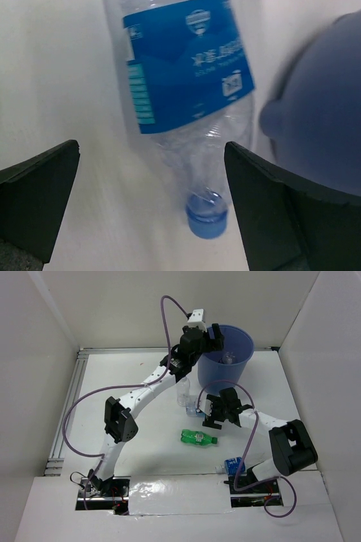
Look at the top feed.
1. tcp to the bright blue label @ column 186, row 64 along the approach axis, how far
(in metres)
Around 0.023 metres
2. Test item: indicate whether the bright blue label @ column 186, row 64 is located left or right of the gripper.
Right
